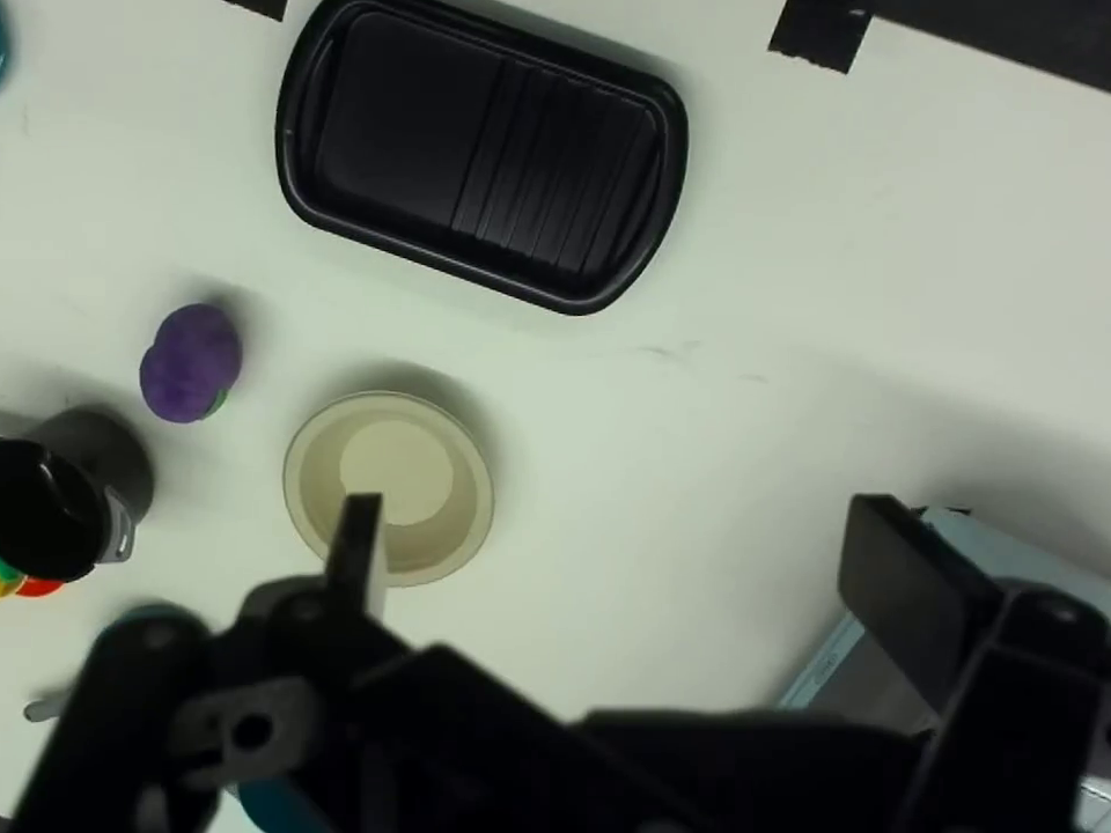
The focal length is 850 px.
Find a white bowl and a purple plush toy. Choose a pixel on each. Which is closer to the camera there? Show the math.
White bowl: at (406, 462), depth ≈ 64.4 cm
Purple plush toy: at (191, 360), depth ≈ 57.0 cm
Depths: 57.0 < 64.4
Answer: purple plush toy
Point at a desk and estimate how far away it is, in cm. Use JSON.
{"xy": [716, 462], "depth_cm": 61.2}
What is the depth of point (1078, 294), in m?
0.532
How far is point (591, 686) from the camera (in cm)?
70.8
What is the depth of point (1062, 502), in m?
0.585
